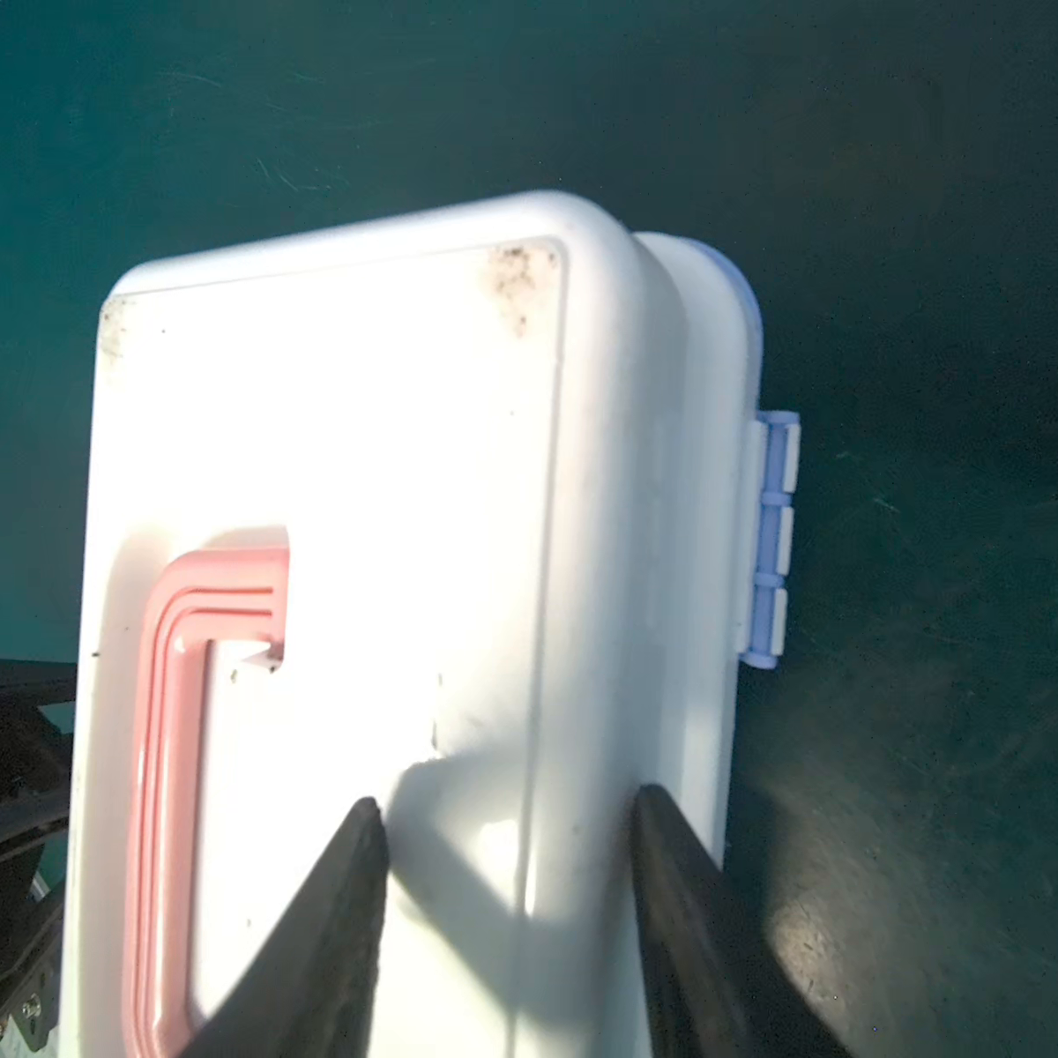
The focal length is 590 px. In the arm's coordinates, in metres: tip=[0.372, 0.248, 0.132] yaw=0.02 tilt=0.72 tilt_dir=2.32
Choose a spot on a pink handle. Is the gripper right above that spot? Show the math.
Pink handle: at (219, 597)
Spot straight below the gripper: (485, 841)
Offset right in the picture: about -0.056 m
Offset up in the picture: about 0.035 m
Picture right, in the arm's axes = (cos(yaw), sin(yaw)) = (cos(0.02), sin(0.02)) = (1.000, 0.020)
Picture up, in the arm's axes = (-sin(yaw), cos(yaw)) = (-0.020, 1.000)
Move = offset right * picture right + offset up * picture up = -0.056 * (1.000, 0.020) + 0.035 * (-0.020, 1.000) = (-0.057, 0.034) m
Goal = tip + move = (0.372, 0.248) + (-0.057, 0.034) = (0.315, 0.282) m
Length of the move = sqrt((-0.057)^2 + 0.034^2) = 0.066 m
Lined up (within 0.02 m)? 0.066 >= 0.02, so no
